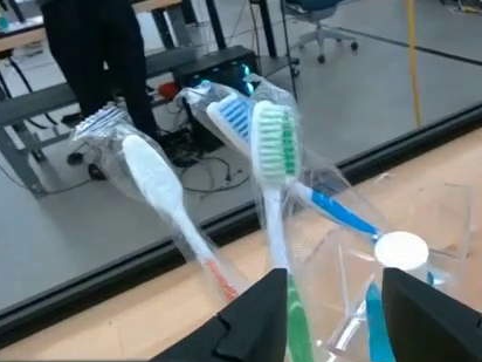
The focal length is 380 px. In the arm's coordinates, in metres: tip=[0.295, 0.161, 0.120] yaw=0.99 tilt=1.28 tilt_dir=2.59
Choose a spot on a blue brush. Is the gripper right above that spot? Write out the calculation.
Blue brush: at (227, 117)
Where the gripper would land: below the picture
Offset right in the picture ≈ -0.032 m
Offset up in the picture ≈ 0.056 m
Picture right, in the arm's axes = (cos(yaw), sin(yaw)) = (cos(0.99), sin(0.99)) = (0.549, 0.836)
Picture up, in the arm's axes = (-sin(yaw), cos(yaw)) = (-0.836, 0.549)
Move = offset right × picture right + offset up × picture up = -0.032 × (0.549, 0.836) + 0.056 × (-0.836, 0.549) = (-0.064, 0.004) m
Goal = tip + move = (0.295, 0.161) + (-0.064, 0.004) = (0.231, 0.165) m
Distance to move = √((-0.064)² + 0.004²) = 0.064 m
Lined up (within 0.02 m)? 0.064 ≥ 0.02, so no
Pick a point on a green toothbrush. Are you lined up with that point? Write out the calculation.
Green toothbrush: at (275, 139)
Where the gripper would land: below the picture
Offset right in the picture ≈ -0.015 m
Offset up in the picture ≈ 0.048 m
Picture right, in the arm's axes = (cos(yaw), sin(yaw)) = (cos(0.99), sin(0.99)) = (0.549, 0.836)
Picture up, in the arm's axes = (-sin(yaw), cos(yaw)) = (-0.836, 0.549)
Move = offset right × picture right + offset up × picture up = -0.015 × (0.549, 0.836) + 0.048 × (-0.836, 0.549) = (-0.048, 0.014) m
Goal = tip + move = (0.295, 0.161) + (-0.048, 0.014) = (0.247, 0.175) m
Distance to move = √((-0.048)² + 0.014²) = 0.050 m
Lined up (within 0.02 m)? 0.050 ≥ 0.02, so no
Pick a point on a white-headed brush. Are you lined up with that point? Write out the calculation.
White-headed brush: at (149, 176)
Where the gripper would land: below the picture
Offset right in the picture ≈ -0.060 m
Offset up in the picture ≈ 0.037 m
Picture right, in the arm's axes = (cos(yaw), sin(yaw)) = (cos(0.99), sin(0.99)) = (0.549, 0.836)
Picture up, in the arm's axes = (-sin(yaw), cos(yaw)) = (-0.836, 0.549)
Move = offset right × picture right + offset up × picture up = -0.060 × (0.549, 0.836) + 0.037 × (-0.836, 0.549) = (-0.064, -0.030) m
Goal = tip + move = (0.295, 0.161) + (-0.064, -0.030) = (0.231, 0.131) m
Distance to move = √((-0.064)² + (-0.030)²) = 0.071 m
Lined up (within 0.02 m)? 0.071 ≥ 0.02, so no
